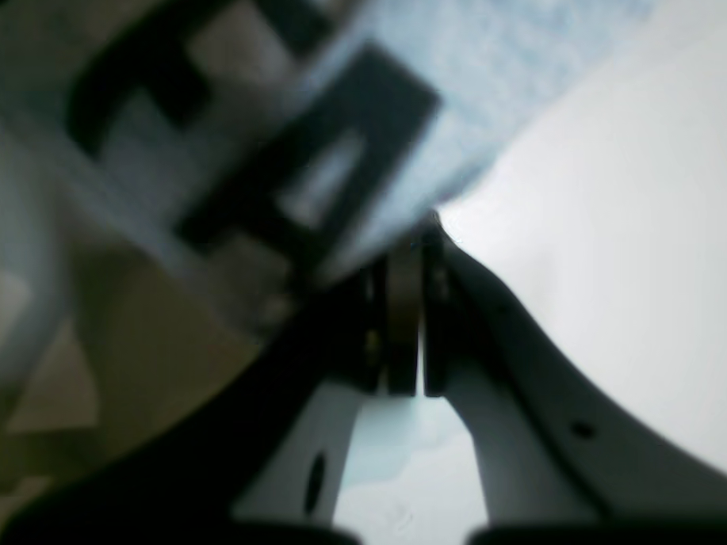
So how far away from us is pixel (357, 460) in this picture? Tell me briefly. Roughly 0.135 metres.
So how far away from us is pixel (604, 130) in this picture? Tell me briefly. Roughly 0.123 metres.
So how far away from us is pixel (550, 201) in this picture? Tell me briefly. Roughly 0.126 metres.
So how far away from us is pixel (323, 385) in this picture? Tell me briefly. Roughly 0.070 metres.
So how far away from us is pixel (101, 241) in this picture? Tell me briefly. Roughly 0.110 metres.
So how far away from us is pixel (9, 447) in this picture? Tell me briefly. Roughly 0.118 metres.
